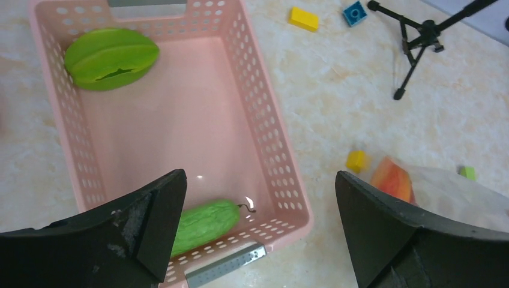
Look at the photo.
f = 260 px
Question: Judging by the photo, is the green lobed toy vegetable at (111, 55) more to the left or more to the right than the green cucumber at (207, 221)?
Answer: Left.

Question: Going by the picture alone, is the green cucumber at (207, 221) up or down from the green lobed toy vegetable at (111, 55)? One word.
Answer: Down.

